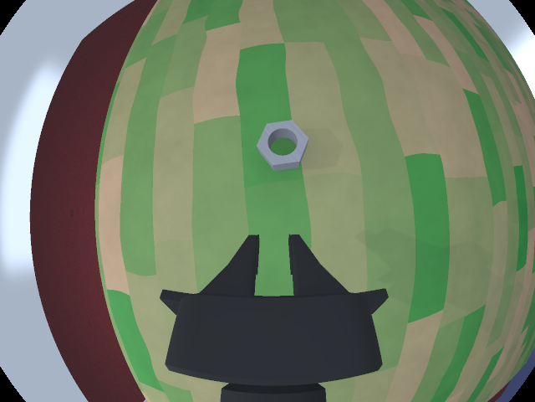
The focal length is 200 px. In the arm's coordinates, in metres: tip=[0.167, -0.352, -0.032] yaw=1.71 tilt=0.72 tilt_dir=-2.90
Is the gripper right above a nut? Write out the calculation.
Nut: pixel (278, 133)
Where the gripper would land if it went straight down: (279, 232)
Offset right in the picture ≈ 0.001 m
Offset up in the picture ≈ 0.089 m
Picture right, in the arm's axes = (cos(yaw), sin(yaw)) = (cos(1.71), sin(1.71)) = (-0.139, 0.990)
Picture up, in the arm's axes = (-sin(yaw), cos(yaw)) = (-0.990, -0.139)
Move = offset right × picture right + offset up × picture up = 0.001 × (-0.139, 0.990) + 0.089 × (-0.990, -0.139) = (-0.088, -0.011) m
Goal = tip + move = (0.167, -0.352) + (-0.088, -0.011) = (0.079, -0.363) m
Length of the move = √((-0.088)² + (-0.011)²) = 0.089 m
Lined up (within 0.02 m)? 0.089 ≥ 0.02, so no
